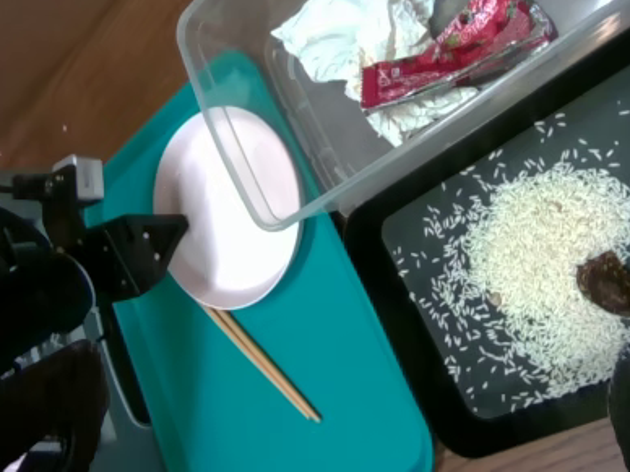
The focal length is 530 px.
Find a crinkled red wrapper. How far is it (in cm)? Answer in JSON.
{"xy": [502, 25], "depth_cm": 35.0}
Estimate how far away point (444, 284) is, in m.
0.392
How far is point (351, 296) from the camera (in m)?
0.434
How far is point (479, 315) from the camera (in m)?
0.377
